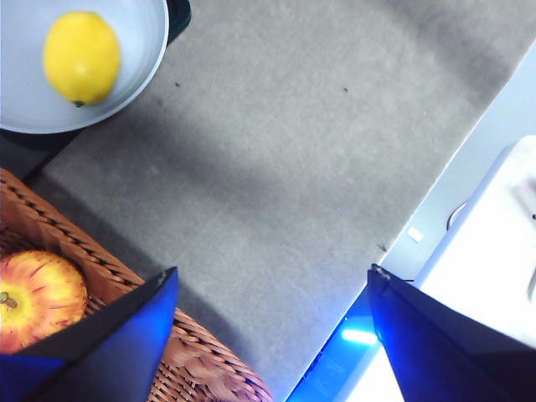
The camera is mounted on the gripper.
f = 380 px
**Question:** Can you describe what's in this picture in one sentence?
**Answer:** A gripper with two dark fingers, lit by a blue glow, hovers over a grey surface with a yellow lemon in a pale round dish and a red and yellow apple in a brown woven basket.

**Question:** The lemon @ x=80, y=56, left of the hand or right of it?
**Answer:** Hmm, left.

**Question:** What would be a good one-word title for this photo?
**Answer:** Fruit

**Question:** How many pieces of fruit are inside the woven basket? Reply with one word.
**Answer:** One

